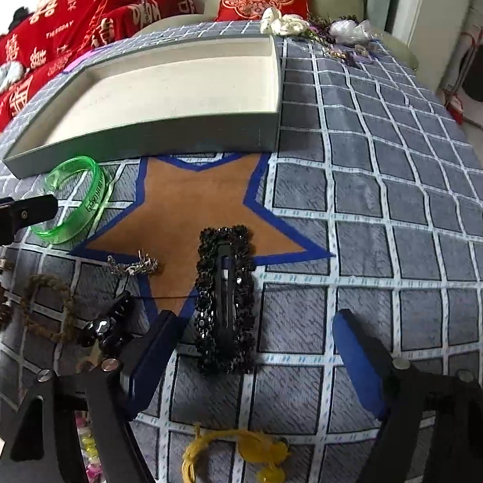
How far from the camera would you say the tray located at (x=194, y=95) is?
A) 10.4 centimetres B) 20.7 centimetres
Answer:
B)
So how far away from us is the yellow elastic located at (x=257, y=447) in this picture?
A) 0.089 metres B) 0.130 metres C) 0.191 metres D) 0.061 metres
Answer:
A)
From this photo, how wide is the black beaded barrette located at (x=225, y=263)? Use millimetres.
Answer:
28 millimetres
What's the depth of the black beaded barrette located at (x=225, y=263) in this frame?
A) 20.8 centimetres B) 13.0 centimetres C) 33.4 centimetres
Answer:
B)
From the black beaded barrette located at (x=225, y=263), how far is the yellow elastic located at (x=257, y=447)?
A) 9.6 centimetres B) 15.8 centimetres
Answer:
A)
